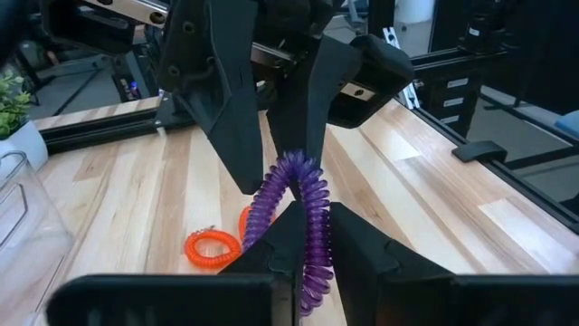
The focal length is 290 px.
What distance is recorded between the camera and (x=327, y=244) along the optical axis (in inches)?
3.98

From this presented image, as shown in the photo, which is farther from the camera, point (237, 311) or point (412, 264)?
point (412, 264)

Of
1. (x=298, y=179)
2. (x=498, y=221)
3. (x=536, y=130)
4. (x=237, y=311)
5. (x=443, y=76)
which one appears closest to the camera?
(x=237, y=311)

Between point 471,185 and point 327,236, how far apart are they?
31.0 cm

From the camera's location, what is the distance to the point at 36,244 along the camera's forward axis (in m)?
0.287

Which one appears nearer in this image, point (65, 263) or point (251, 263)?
point (251, 263)

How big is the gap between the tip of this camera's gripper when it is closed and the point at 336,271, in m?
0.021

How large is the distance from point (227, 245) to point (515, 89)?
9.180ft

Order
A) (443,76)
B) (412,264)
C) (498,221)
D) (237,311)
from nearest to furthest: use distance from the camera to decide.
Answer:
1. (237,311)
2. (412,264)
3. (498,221)
4. (443,76)

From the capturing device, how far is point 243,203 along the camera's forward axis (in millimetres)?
360

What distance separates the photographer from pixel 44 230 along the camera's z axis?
29.9 centimetres

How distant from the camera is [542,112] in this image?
84.72 inches

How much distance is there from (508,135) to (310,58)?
7.866 ft

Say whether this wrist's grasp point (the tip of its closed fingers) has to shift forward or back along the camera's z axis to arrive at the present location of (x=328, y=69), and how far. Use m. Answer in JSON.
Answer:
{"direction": "forward", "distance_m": 0.047}

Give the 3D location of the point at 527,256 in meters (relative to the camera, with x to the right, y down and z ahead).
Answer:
(0.212, 0.081, 0.260)

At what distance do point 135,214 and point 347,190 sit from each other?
267 mm

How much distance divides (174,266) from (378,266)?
28.2cm

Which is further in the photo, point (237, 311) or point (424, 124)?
point (424, 124)

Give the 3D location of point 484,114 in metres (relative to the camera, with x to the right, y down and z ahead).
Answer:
(1.506, -0.398, 2.265)

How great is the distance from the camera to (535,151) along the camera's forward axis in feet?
6.047

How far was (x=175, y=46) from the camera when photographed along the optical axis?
0.427ft

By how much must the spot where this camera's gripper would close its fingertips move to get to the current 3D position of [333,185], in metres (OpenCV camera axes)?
(0.043, 0.005, 0.259)

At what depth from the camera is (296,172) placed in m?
0.118

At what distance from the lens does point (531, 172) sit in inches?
66.96

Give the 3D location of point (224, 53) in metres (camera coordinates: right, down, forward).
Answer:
(-0.028, -0.048, 0.125)

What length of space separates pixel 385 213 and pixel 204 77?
25.1 cm

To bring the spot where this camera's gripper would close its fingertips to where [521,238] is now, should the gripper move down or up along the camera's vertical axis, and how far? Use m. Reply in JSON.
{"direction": "down", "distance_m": 0.050}
